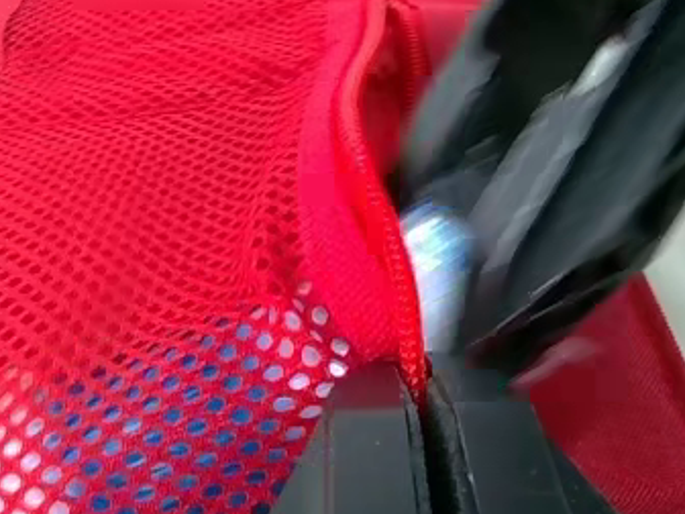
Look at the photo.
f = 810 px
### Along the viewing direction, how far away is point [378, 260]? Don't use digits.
eleven centimetres

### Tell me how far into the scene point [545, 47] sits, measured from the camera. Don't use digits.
thirteen centimetres

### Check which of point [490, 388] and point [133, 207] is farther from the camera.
point [133, 207]

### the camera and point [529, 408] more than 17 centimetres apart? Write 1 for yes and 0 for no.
0

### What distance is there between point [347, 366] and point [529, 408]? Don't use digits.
four centimetres

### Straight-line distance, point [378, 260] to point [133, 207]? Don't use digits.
six centimetres

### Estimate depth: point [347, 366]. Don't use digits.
eleven centimetres

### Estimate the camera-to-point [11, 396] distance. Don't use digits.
thirteen centimetres

